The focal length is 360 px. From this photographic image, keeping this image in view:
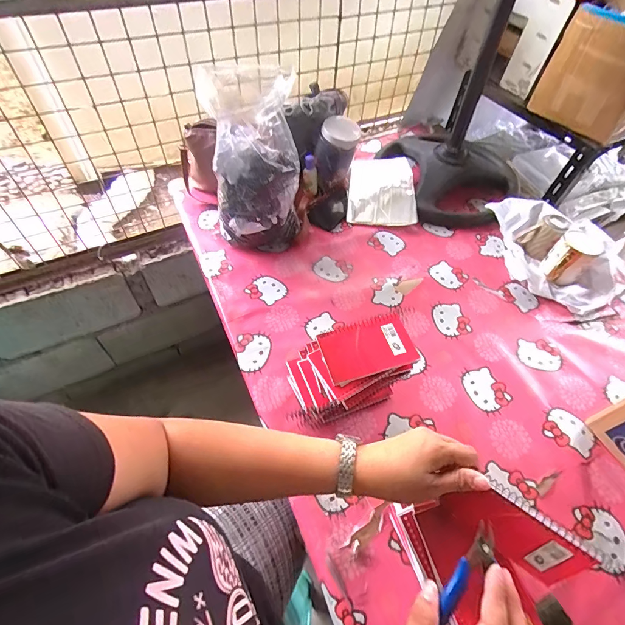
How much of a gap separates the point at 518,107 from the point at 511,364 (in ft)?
2.614

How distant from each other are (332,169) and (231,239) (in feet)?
1.128

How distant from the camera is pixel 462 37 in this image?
40.97 inches

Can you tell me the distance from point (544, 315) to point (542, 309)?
0.055 feet

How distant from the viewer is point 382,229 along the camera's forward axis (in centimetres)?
88.4

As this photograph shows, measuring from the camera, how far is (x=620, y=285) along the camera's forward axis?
2.607ft

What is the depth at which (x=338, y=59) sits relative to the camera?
95.2 cm

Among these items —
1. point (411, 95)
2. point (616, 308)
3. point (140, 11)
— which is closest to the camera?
point (140, 11)

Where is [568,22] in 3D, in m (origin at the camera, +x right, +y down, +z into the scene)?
(0.581, -0.660, 0.814)

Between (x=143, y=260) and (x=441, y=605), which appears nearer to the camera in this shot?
(x=441, y=605)

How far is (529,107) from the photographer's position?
0.946 metres

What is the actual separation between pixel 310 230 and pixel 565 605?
78.1cm

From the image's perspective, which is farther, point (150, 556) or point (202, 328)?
point (202, 328)

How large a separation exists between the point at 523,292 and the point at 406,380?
36.1cm

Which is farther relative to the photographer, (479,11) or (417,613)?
(479,11)

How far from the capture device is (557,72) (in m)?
0.841

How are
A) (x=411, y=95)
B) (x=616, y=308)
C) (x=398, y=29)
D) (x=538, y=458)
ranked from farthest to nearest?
(x=411, y=95) → (x=398, y=29) → (x=616, y=308) → (x=538, y=458)

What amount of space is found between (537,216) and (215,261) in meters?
0.770

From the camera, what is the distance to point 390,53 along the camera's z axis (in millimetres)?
1012

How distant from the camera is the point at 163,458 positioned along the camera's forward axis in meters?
0.329

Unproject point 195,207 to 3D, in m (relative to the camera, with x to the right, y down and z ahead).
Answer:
(-0.295, -0.266, 0.905)

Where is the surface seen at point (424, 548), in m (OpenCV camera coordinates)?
(0.124, 0.262, 0.399)

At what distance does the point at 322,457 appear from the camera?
1.185 ft
